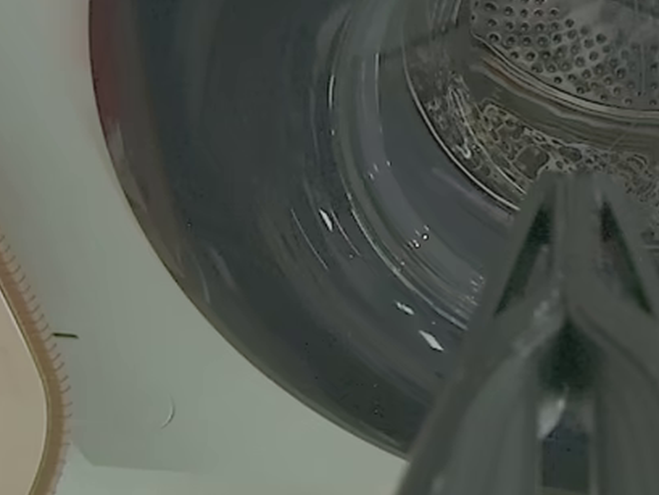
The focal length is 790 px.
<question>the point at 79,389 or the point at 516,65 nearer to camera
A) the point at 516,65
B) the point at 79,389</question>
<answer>A</answer>
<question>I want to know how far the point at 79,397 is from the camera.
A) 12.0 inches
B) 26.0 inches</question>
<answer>B</answer>
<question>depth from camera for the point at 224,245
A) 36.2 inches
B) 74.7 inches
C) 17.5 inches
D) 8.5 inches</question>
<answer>C</answer>
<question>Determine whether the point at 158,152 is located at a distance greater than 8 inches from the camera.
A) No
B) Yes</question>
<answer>B</answer>
